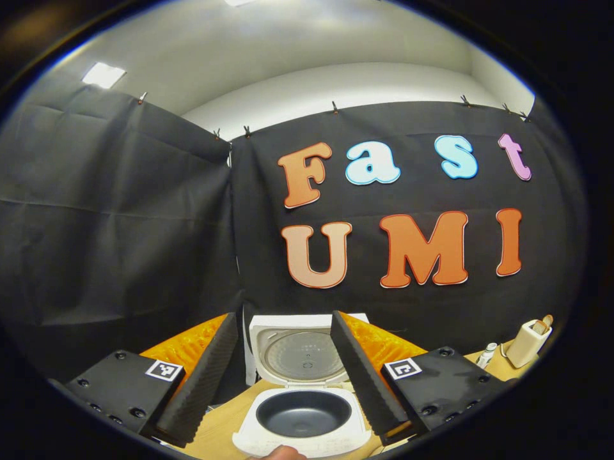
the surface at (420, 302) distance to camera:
64.0 cm.
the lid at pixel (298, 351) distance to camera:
35.0 cm.
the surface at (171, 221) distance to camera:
67.2 cm.
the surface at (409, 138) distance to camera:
73.8 cm.
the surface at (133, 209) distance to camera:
50.7 cm.
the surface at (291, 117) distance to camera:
105.9 cm.
